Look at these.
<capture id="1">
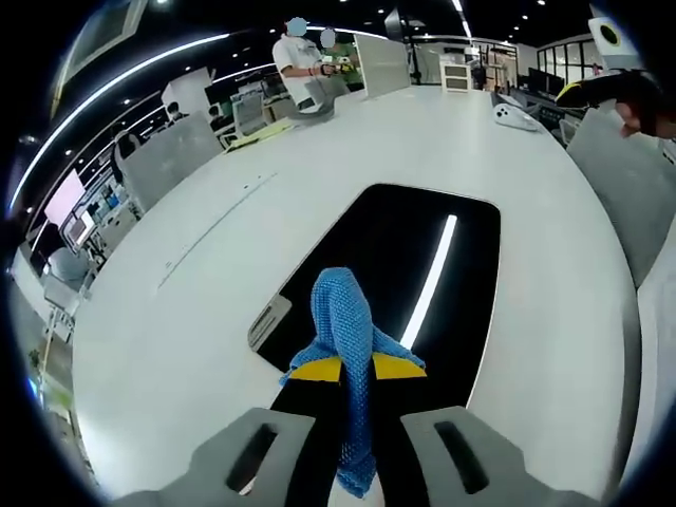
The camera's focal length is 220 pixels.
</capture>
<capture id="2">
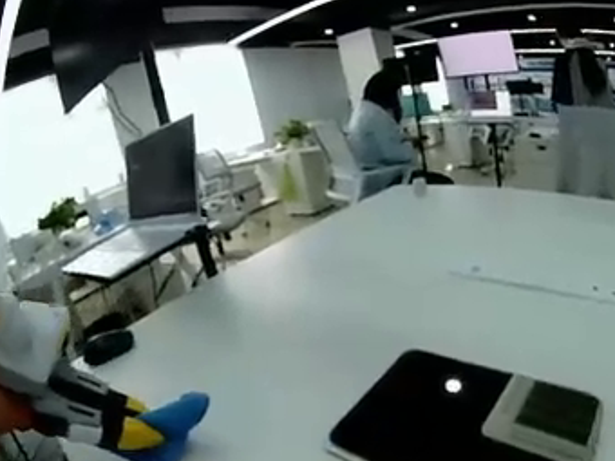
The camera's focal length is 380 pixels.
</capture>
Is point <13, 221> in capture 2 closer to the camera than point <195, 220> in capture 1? no
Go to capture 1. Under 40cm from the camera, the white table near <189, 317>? yes
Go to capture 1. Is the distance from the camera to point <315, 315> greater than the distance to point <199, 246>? no
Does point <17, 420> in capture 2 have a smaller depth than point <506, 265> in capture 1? no
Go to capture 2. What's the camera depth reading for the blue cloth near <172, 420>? 31.4cm
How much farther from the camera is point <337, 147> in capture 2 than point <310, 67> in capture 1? 133.5cm
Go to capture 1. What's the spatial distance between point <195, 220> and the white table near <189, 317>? 23.1cm
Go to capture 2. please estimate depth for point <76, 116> 385.4cm
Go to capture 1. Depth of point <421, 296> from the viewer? 15.2cm
